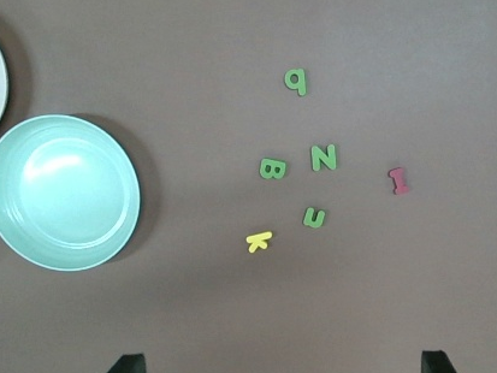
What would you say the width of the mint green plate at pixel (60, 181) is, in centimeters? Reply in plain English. For the mint green plate at pixel (60, 181), the width is 19.7cm.
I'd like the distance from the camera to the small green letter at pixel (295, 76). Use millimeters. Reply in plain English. In camera coordinates, the small green letter at pixel (295, 76) has a depth of 571mm.
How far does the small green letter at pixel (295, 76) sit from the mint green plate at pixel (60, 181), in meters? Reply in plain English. Measured point to point, the mint green plate at pixel (60, 181) and the small green letter at pixel (295, 76) are 0.328m apart.
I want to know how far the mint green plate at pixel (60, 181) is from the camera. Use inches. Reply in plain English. From where the picture was taken, the mint green plate at pixel (60, 181) is about 23.3in away.
